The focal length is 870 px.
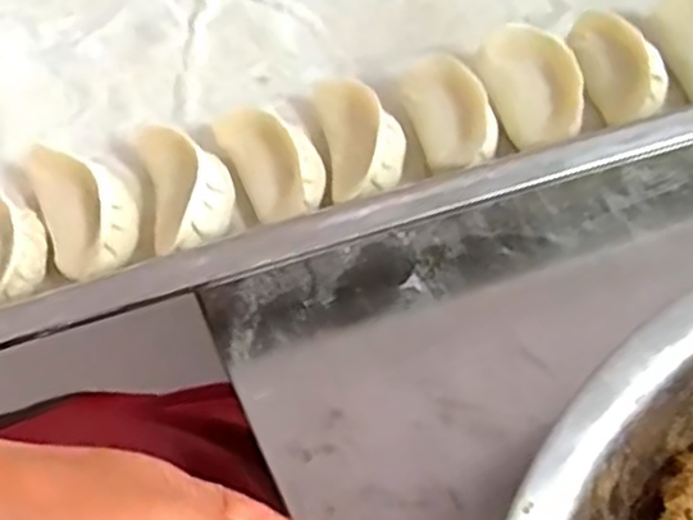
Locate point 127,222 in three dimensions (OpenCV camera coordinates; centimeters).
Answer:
(-8.0, -1.4, 31.9)

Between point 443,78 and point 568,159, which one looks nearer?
point 568,159

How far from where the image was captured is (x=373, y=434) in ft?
1.000

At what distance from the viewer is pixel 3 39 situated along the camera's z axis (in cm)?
36.3

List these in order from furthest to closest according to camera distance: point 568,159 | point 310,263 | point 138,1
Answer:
point 138,1 > point 310,263 > point 568,159

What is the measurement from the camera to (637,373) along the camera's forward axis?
229 millimetres

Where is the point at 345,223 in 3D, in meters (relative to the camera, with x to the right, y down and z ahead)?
(0.000, -0.012, 0.281)

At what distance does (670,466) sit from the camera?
27.5 cm

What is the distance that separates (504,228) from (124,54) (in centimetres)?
17.0

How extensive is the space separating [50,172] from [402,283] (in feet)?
0.441

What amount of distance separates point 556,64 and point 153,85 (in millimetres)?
159

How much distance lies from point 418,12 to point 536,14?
0.050 m

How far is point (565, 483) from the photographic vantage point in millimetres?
219

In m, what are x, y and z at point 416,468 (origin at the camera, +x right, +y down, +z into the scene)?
(0.025, 0.073, 0.303)

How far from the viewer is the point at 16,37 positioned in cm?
36.2

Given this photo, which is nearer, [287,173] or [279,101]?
[287,173]

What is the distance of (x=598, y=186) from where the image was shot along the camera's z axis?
1.108 feet

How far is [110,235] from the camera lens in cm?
30.9

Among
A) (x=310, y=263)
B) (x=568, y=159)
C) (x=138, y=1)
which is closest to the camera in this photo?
(x=568, y=159)

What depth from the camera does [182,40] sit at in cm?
36.1

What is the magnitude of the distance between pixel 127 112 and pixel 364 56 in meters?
0.100

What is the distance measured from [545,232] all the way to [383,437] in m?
0.100

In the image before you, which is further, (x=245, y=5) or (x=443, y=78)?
(x=245, y=5)
